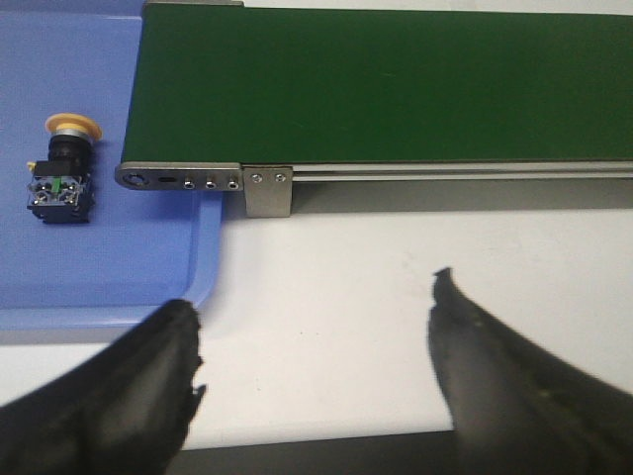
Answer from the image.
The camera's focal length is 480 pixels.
**In this image, which is closer: the point at (557,416) or the point at (147,400)?**
the point at (557,416)

**distance from camera to the point at (313,129) (cm)? No need to be exact.**
34 centimetres

**Is distance camera to the point at (211,128) smaller than 60 centimetres? Return a boolean.**
true

**How far into the scene is the point at (167,278), counting from the camera (cm)? No need to be exact.**
35 centimetres

**What depth would a depth sensor at the camera report for the point at (31,426) (cm)? No need to be exact.**
7 centimetres

**Next, the distance between the point at (167,278) and the point at (14,304). (in cm) No need to be exact.**
10 centimetres

**Estimate how far from the lens the point at (14,304) is. (in cm) No need to be exact.**
33 centimetres

